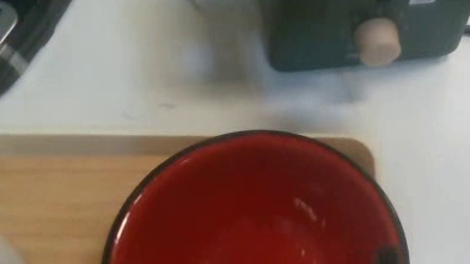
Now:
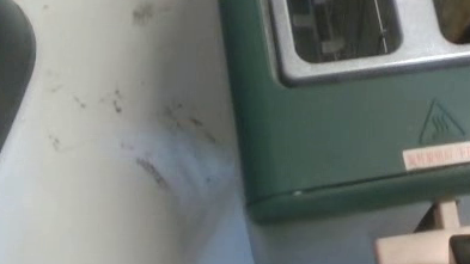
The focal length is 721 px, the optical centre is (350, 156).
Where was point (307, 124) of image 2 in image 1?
out of view
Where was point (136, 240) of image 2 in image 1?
[180, 43]
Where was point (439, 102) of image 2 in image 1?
out of view
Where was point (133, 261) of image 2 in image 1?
[178, 55]
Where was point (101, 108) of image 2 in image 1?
out of view
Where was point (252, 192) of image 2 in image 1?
out of view
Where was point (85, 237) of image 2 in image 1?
[143, 38]
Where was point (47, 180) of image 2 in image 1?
[116, 2]
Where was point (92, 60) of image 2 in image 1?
out of view
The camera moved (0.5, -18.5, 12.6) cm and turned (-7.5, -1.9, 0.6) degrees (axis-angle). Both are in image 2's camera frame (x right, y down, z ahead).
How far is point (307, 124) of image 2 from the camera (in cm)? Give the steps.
In image 1: out of view, so can't triangulate
Depth by eye ≈ 21.9 cm
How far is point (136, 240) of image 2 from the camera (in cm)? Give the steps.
In image 1: (180, 43)
Lens distortion: small
Without the rotation = (180, 43) rotated by (7.5, 1.9, -0.6) degrees = (199, -53)
Disparity in y = -53 - 240 = -293 px
Pixels from centre = -53 - 156 = -209 px
Depth = (focal length · move down - pixels from centre · move ahead) / disparity = (721 · (-18.5) - (-209) · 12.6) / (-293) = (-13338.5 - (-2633.4)) / (-293) = -10705.1 / (-293) = 36.5 cm
